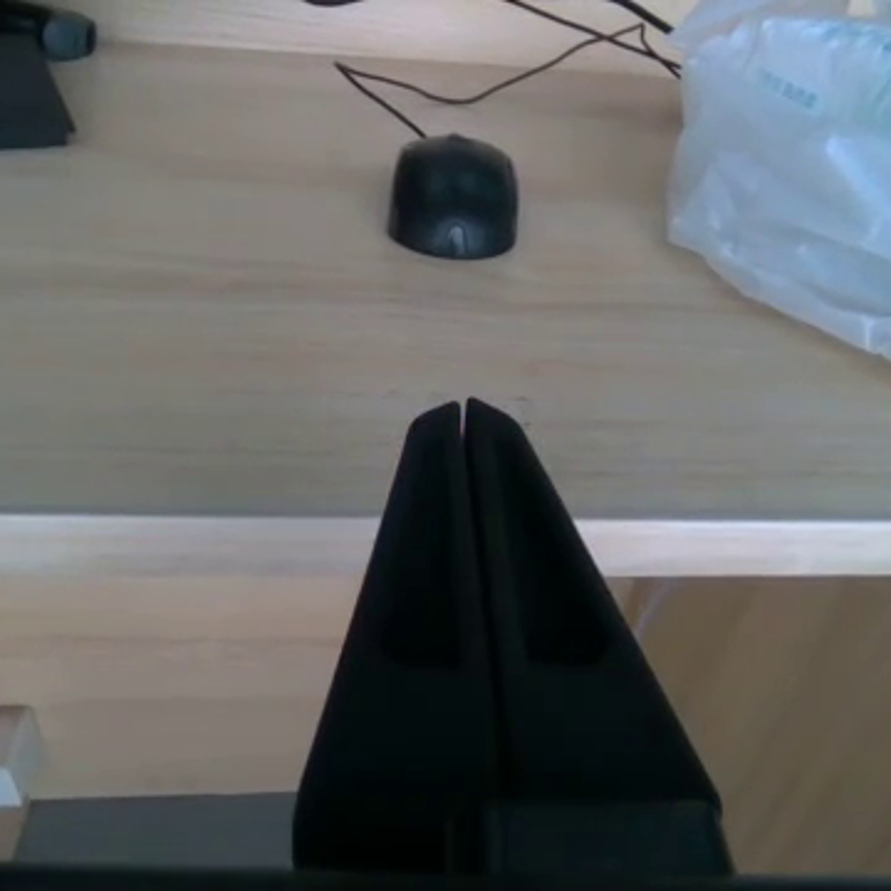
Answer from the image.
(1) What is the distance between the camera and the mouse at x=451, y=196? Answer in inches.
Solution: 12.5 inches
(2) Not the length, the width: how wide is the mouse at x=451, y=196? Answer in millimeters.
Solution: 50 millimeters
